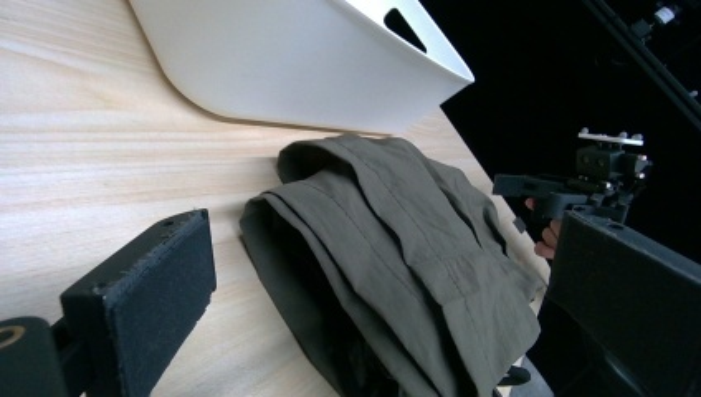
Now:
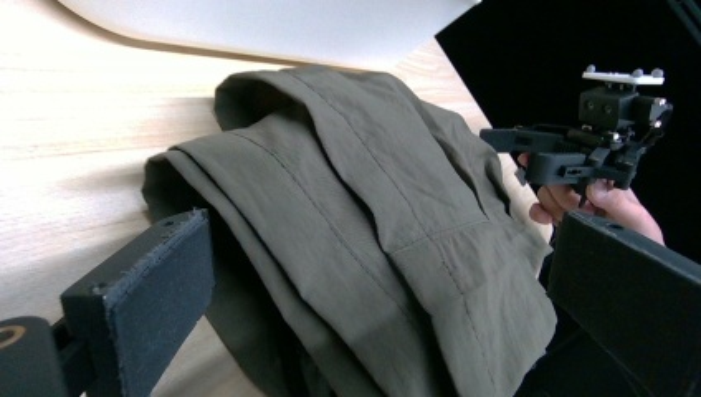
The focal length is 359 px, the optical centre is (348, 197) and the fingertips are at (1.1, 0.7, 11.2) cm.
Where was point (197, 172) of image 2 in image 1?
[285, 208]
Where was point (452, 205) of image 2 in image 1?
[454, 236]
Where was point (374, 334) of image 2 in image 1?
[403, 317]
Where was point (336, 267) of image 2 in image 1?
[376, 273]
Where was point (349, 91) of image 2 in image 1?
[377, 154]
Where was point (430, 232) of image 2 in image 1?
[439, 254]
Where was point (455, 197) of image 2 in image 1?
[456, 231]
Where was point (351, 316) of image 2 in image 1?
[387, 305]
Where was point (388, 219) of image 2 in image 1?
[410, 243]
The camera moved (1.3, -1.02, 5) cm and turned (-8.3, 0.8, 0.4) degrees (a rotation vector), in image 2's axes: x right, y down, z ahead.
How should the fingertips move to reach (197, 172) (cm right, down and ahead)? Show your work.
In image 1: (285, 208)
Lens distortion: small
With the camera's turn undone = (285, 208) rotated by (8.3, -0.8, -0.4) degrees = (279, 156)
Shift in x = 279 - 197 = 82 px
Pixels from centre = 279 - 348 = -69 px
Depth = (focal length × move right - pixels from centre × move ahead) / shift = (359 × 1.3 - (-69) × 5) / 82 = (466.7 - (-345)) / 82 = 811.7 / 82 = 9.9 cm
Right of the camera = (x - centre x) × depth / focal length = (197 - 348) × 9.9 / 359 = -4.2 cm
Down from the camera = (y - centre y) × depth / focal length = (172 - 197) × 9.9 / 359 = -0.7 cm
Offset = (right, down, depth) - fingertips = (-4.2, -0.7, 9.9) - (1.1, 0.7, 11.2) = (-5.3, -1.4, -1.3) cm
Between the fingers? no
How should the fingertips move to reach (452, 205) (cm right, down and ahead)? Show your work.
In image 1: (454, 236)
Lens distortion: small
With the camera's turn undone = (454, 236) rotated by (8.3, -0.8, -0.4) degrees = (448, 183)
Shift in y = 183 - 205 = -22 px
Pixels from centre = 183 - 197 = -14 px
Depth = (focal length × move down - pixels from centre × move ahead) / shift = (359 × (-1.02) - (-14) × 5) / (-22) = (-366.18 - (-70)) / (-22) = -296.18 / (-22) = 13.5 cm
Right of the camera = (x - centre x) × depth / focal length = (452 - 348) × 13.5 / 359 = 3.9 cm
Down from the camera = (y - centre y) × depth / focal length = (205 - 197) × 13.5 / 359 = 0.3 cm
Offset = (right, down, depth) - fingertips = (3.9, 0.3, 13.5) - (1.1, 0.7, 11.2) = (2.8, -0.4, 2.3) cm
Between the fingers? no
